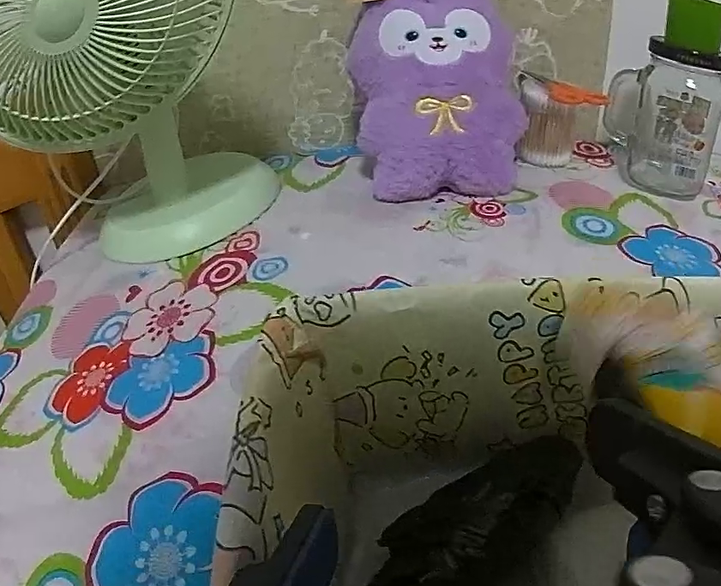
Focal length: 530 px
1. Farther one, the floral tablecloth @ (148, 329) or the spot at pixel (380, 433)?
floral tablecloth @ (148, 329)
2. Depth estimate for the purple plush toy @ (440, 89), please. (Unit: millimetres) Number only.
392
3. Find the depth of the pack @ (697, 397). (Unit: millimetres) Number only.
97
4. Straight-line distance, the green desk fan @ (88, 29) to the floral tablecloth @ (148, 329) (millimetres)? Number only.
199
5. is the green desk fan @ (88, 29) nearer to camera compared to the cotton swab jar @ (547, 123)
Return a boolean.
True
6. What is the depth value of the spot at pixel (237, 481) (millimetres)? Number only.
117
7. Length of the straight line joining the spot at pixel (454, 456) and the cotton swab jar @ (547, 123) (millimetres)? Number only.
355
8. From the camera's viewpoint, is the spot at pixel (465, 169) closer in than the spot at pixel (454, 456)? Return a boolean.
False
